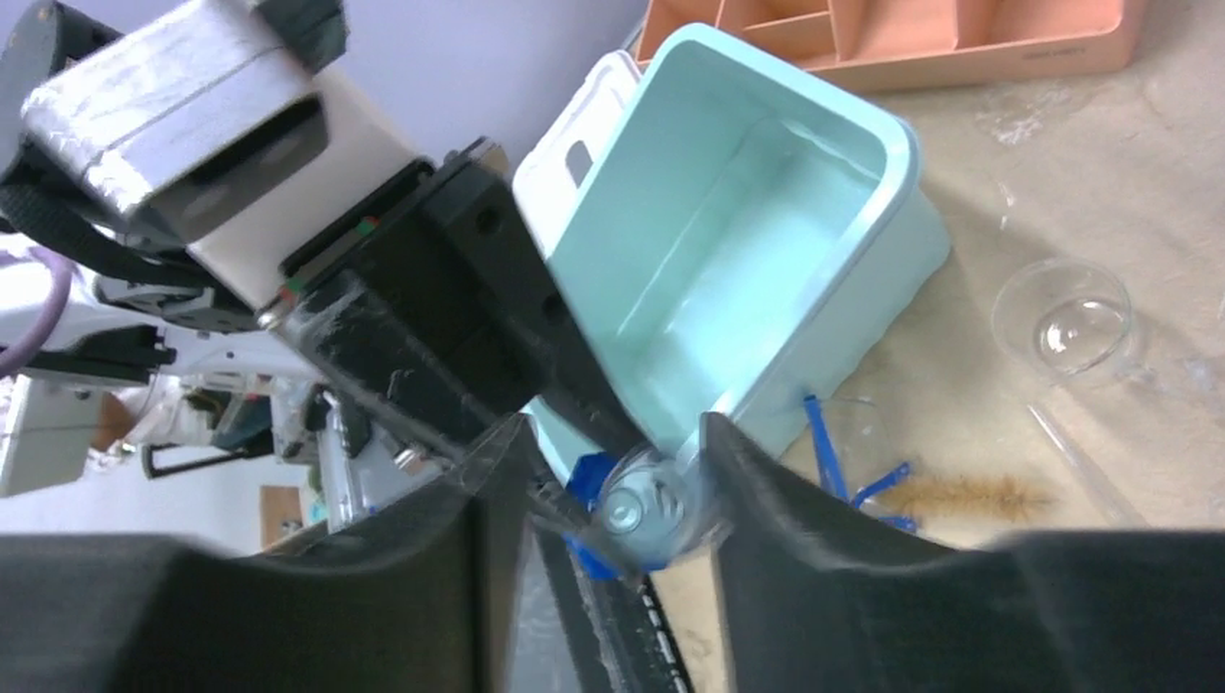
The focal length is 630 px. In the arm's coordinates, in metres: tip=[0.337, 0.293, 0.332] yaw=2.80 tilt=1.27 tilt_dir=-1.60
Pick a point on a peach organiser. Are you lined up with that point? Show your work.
Peach organiser: at (879, 44)
Going straight down, the gripper lands at: (999, 475)
Error right in the picture ≈ -0.027 m
Error up in the picture ≈ 0.298 m
Picture right, in the arm's axes = (cos(yaw), sin(yaw)) = (cos(2.80), sin(2.80)) = (-0.942, 0.335)
Picture up, in the arm's axes = (-sin(yaw), cos(yaw)) = (-0.335, -0.942)
Move = error right · picture right + error up · picture up = -0.027 · (-0.942, 0.335) + 0.298 · (-0.335, -0.942) = (-0.074, -0.290) m
Target = tip + move = (0.337, 0.293) + (-0.074, -0.290) = (0.263, 0.003) m
Length of the move = √((-0.074)² + (-0.290)²) = 0.299 m
Lined up (within 0.02 m)? 0.299 ≥ 0.02, so no
